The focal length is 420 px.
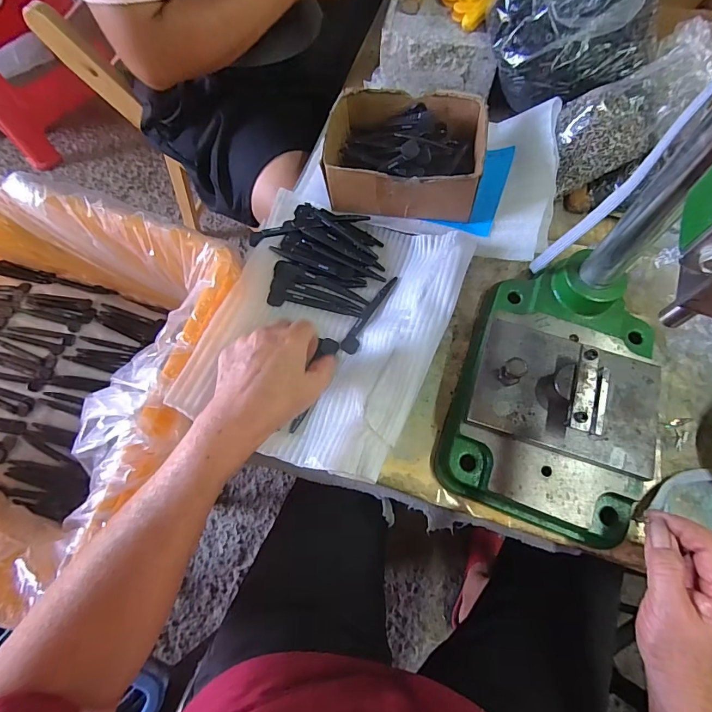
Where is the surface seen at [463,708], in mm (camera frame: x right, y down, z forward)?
(88, 284, 343)

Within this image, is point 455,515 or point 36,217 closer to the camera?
point 455,515

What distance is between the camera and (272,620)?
40.2 centimetres

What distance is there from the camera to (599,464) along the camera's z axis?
1.072ft

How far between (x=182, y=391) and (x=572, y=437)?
32.7cm

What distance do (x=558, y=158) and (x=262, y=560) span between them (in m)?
0.519

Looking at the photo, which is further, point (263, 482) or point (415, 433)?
point (263, 482)

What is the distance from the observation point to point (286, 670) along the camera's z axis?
0.341m

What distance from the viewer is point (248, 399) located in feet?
0.993

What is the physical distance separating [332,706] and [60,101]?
1432 mm

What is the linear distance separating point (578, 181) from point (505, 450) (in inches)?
12.30

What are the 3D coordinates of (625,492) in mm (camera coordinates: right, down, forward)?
(216, 109, 329)

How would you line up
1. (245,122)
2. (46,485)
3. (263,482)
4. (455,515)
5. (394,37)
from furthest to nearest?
(263,482) > (245,122) > (46,485) > (394,37) > (455,515)

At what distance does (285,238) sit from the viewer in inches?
18.05

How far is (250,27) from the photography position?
0.489 m

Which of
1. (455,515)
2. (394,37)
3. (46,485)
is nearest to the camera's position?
(455,515)

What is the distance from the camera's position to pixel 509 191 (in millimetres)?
450

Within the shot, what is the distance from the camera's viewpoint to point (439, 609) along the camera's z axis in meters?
0.794

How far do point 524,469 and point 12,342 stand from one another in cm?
65.9

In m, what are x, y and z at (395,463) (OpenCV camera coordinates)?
(0.037, 0.097, 0.379)

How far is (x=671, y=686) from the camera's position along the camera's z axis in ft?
0.856

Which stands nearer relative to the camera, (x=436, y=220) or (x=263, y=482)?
(x=436, y=220)

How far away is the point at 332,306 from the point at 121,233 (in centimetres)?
23.0
